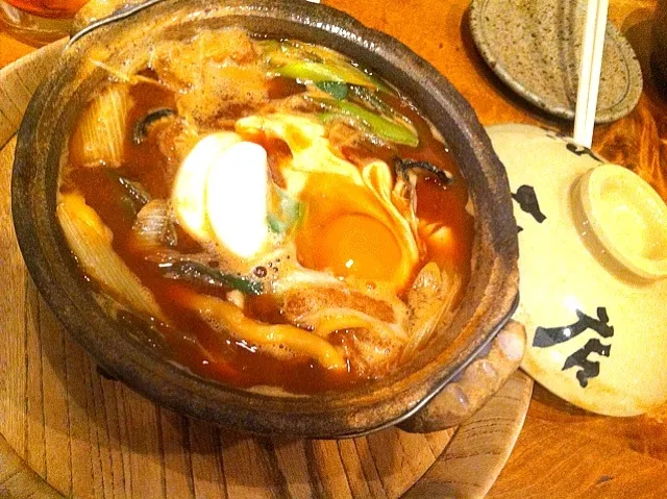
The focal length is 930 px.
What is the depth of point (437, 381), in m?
0.378
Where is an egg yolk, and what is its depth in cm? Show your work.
Pixel: (357, 248)
Endpoints: (313, 241), (400, 256)
Size in the image = √((400 - 313)² + (256 - 241)²) = 88 px
Actual size ≈ 4.1 cm
Depth = focal length · actual size / size in the image = 930 · 4.1 / 88 = 43.3 cm
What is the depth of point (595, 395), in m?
0.491
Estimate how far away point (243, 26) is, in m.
0.468
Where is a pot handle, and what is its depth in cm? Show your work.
Pixel: (472, 383)
Endpoints: (411, 432), (524, 335)
Size in the image = √((524 - 411)² + (432 - 335)²) = 149 px
Actual size ≈ 6.1 cm
Depth = focal length · actual size / size in the image = 930 · 6.1 / 149 = 38.1 cm
